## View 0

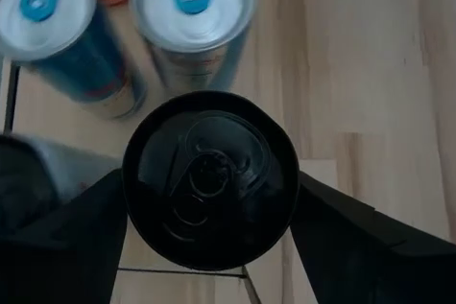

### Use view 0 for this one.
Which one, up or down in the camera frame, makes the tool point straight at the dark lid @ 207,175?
up

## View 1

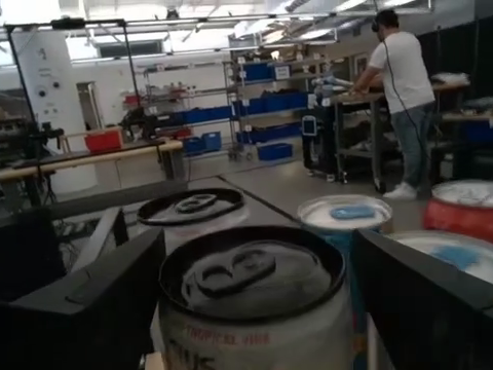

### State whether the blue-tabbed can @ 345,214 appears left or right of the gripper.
right

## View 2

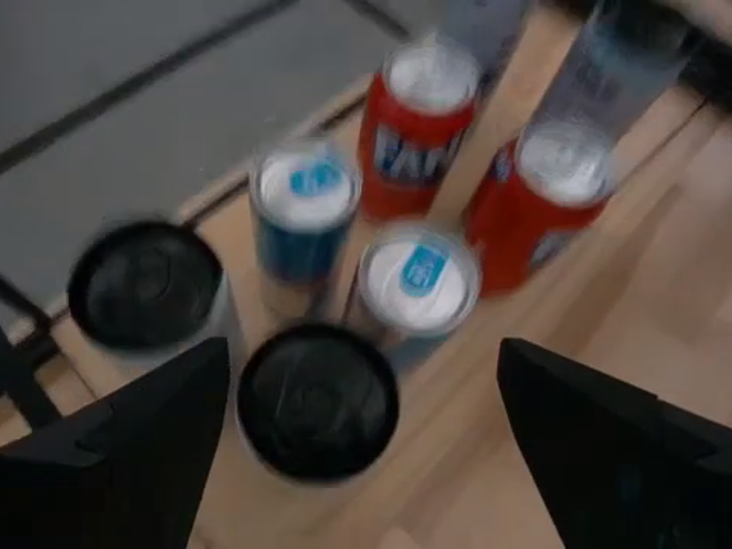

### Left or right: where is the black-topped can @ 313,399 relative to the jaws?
left

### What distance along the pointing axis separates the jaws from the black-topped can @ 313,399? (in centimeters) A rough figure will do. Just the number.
4

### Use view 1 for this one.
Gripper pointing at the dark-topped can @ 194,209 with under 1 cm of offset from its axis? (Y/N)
N

